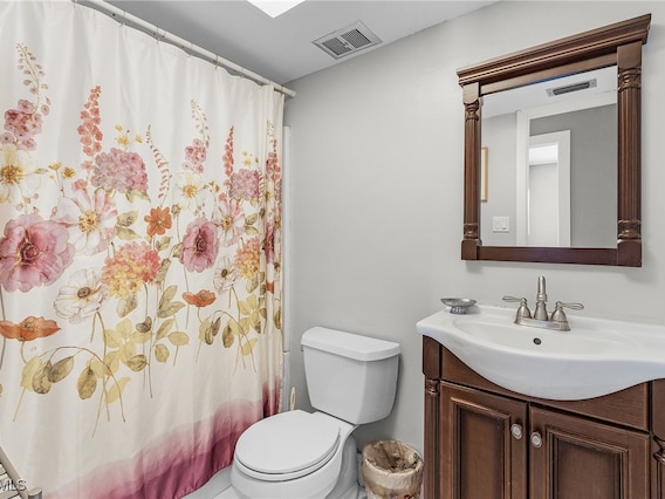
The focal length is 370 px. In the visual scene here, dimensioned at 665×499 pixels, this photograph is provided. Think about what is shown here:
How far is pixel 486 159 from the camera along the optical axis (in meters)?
1.60

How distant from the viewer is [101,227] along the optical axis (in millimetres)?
1406

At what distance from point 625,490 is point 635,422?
182 millimetres

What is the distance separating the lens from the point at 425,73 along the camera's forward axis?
5.70ft

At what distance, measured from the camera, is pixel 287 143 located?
7.42ft

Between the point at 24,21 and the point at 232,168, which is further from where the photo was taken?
the point at 232,168

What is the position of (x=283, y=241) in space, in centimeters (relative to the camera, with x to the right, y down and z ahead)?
(-30, -5, 226)

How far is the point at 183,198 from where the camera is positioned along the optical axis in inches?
66.3

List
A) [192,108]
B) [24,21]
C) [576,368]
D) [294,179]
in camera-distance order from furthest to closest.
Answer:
1. [294,179]
2. [192,108]
3. [24,21]
4. [576,368]

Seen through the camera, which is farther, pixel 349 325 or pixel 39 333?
pixel 349 325

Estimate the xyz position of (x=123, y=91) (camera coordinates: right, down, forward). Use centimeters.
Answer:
(-85, -64, 147)

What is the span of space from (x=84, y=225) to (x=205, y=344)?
0.76 meters

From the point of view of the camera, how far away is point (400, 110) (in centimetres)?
181

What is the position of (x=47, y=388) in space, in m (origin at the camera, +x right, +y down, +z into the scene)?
(-1.01, 0.49, 1.28)

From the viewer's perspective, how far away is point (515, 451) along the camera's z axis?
1.17 m

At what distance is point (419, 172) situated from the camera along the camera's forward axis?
1.76m

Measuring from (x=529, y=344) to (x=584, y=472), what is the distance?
387mm

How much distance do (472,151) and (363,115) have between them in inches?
24.5

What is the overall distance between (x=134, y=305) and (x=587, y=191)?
181cm

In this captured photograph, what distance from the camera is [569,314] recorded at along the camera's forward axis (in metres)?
1.41

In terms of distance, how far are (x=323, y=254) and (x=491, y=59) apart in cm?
121

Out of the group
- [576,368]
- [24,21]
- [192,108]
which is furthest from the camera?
[192,108]

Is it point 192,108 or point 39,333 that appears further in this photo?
point 192,108
